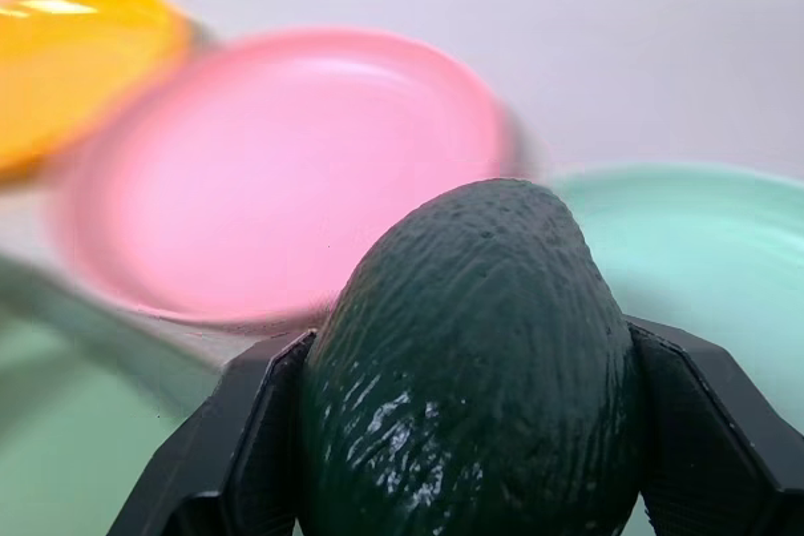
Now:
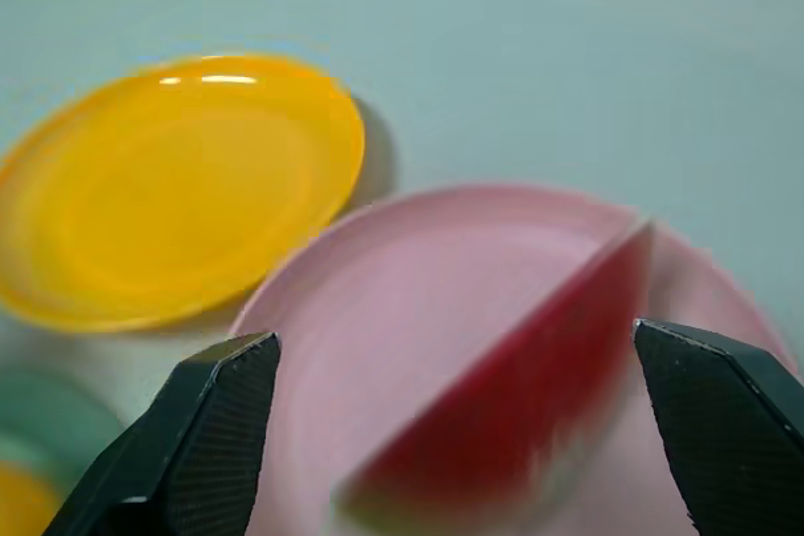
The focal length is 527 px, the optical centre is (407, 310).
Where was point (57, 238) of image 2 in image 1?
out of view
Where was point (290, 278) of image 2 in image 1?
[110, 144]
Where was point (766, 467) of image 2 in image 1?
on the gripper
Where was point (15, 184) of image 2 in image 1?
out of view
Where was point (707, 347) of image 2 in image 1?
on the gripper
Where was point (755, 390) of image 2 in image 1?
on the gripper
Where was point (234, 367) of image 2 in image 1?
on the gripper
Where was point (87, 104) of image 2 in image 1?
out of view
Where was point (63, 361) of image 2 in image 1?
out of view
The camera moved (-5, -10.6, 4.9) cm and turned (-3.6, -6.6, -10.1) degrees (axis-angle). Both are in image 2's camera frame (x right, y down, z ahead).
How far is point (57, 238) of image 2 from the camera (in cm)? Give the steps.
In image 1: out of view, so can't triangulate
Estimated depth ≈ 26.6 cm
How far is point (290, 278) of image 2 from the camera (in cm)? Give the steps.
In image 1: (110, 144)
Lens distortion: small
Without the rotation = (110, 144) rotated by (3.6, 6.6, 10.1) degrees = (214, 73)
Disparity in y = 73 - 278 = -205 px
Pixels from centre = 73 - 310 = -237 px
Depth = (focal length × move down - pixels from centre × move ahead) / disparity = (527 × (-10.6) - (-237) × 4.9) / (-205) = (-5586.2 - (-1161.3)) / (-205) = -4424.9 / (-205) = 21.6 cm
